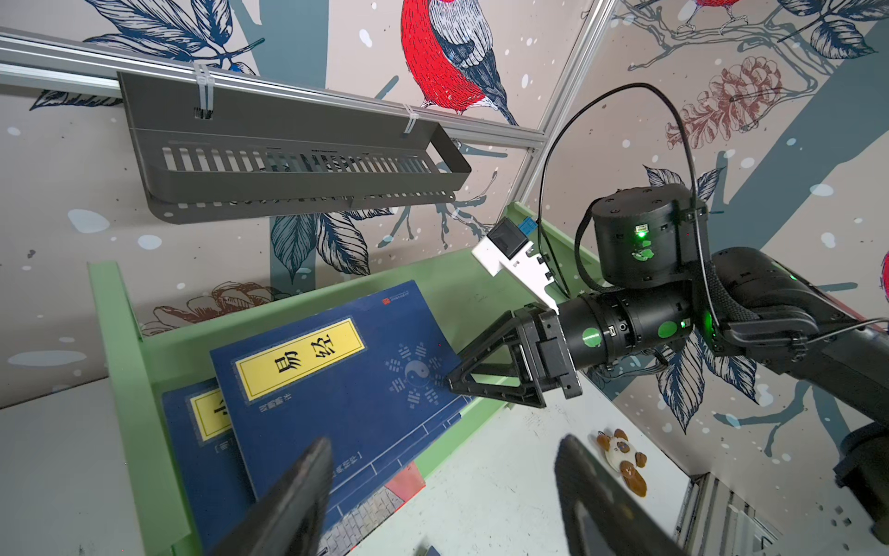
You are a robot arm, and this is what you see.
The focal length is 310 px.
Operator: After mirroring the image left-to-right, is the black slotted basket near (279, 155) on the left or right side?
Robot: right
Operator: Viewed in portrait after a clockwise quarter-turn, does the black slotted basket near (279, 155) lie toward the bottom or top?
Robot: top
